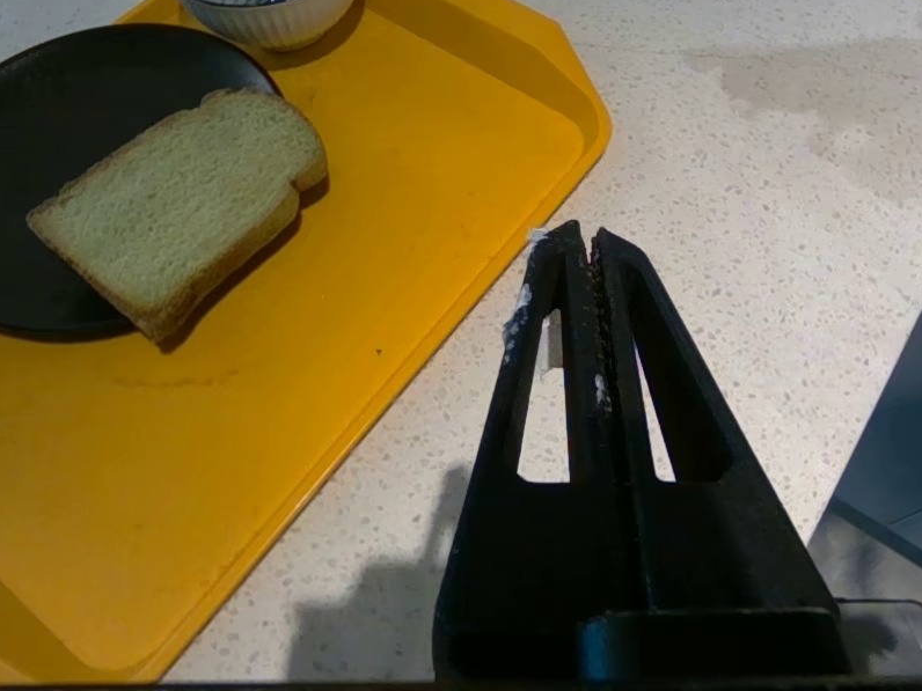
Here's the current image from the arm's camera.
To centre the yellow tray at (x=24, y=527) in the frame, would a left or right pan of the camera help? Left
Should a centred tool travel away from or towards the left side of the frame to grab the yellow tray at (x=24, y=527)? Towards
